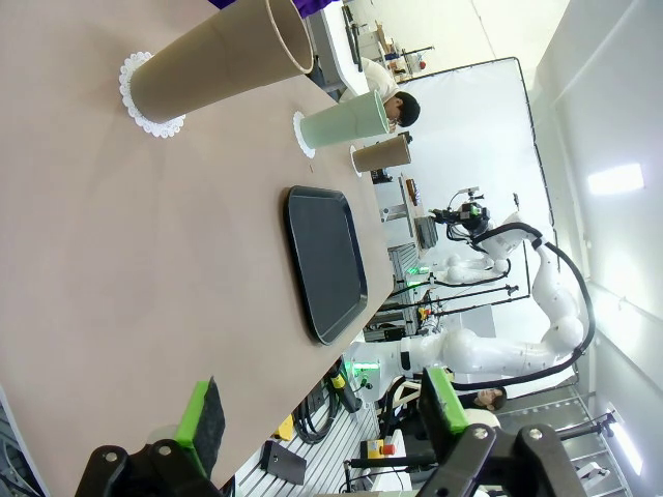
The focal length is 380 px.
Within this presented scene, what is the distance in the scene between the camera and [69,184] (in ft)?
0.741

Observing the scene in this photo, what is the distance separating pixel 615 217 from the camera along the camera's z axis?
8.572 feet

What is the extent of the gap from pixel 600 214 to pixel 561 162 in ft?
2.699

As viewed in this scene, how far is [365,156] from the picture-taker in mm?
1050

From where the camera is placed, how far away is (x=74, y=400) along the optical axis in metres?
0.197

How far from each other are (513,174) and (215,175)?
9.657 feet

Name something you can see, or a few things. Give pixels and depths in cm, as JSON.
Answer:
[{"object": "desk", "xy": [125, 269], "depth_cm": 26.8}]

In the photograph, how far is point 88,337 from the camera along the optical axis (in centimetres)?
22.2

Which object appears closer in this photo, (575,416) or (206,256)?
(206,256)

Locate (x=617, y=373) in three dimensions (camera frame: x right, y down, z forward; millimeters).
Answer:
(2665, 1060, 2566)

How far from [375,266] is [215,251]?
0.749 m

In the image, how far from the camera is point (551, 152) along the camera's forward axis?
11.244 ft

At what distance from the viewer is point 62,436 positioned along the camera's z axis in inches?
7.08

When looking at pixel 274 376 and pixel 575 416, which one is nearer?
pixel 274 376

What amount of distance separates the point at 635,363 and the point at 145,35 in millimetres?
3689

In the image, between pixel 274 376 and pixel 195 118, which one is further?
pixel 274 376

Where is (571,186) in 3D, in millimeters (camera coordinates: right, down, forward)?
(2605, -742, 3347)

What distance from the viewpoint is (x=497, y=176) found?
280.5 cm
